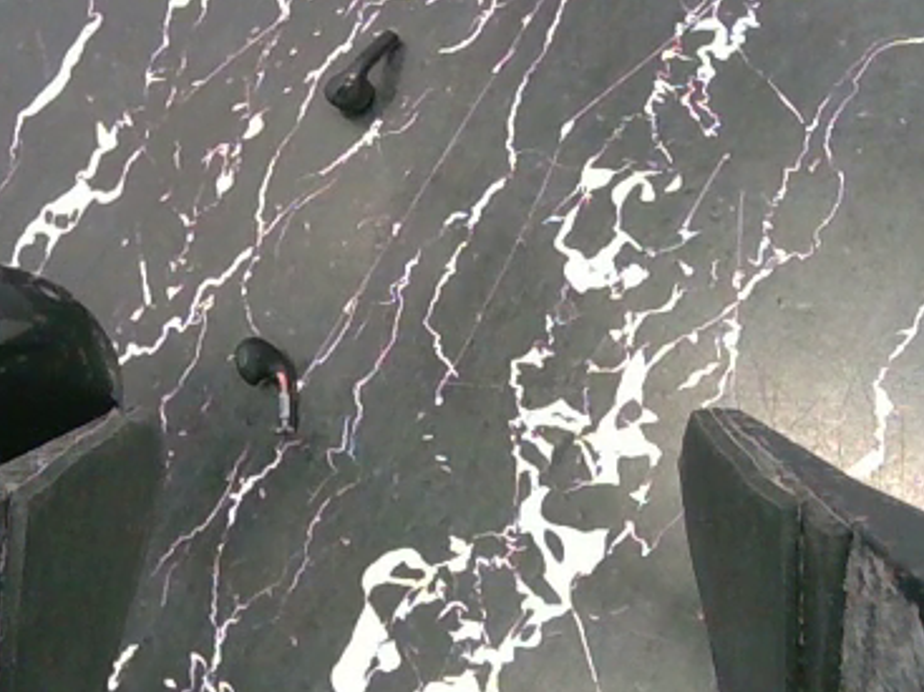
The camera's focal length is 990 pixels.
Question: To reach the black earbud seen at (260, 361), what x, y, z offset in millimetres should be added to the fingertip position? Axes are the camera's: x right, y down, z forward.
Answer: (-59, -2, 163)

